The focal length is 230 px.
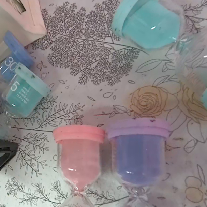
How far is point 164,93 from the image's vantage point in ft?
0.747

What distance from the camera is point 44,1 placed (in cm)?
28.5

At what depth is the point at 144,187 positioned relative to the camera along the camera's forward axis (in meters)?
0.188

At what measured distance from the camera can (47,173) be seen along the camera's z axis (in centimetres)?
22.3

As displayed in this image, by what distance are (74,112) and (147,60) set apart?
0.253 ft

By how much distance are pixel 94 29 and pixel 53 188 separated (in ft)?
0.517

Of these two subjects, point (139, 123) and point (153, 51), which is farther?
point (153, 51)

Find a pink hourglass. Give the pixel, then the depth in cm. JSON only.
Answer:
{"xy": [79, 194], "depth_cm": 19.0}

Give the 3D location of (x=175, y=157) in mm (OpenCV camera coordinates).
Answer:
(52, 41, 211)

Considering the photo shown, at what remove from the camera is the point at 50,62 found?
259 mm

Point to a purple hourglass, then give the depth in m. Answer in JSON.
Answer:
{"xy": [137, 189], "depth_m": 0.188}

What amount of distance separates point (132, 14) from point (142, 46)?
0.026m

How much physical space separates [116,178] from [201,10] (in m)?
0.152

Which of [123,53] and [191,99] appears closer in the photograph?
[191,99]

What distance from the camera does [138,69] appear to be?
0.238m

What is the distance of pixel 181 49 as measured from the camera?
0.208 metres

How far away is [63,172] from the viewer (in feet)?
0.629

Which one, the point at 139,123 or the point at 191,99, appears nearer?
the point at 139,123

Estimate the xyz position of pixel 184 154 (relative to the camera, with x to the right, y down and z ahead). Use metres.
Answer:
(0.058, 0.038, 0.210)
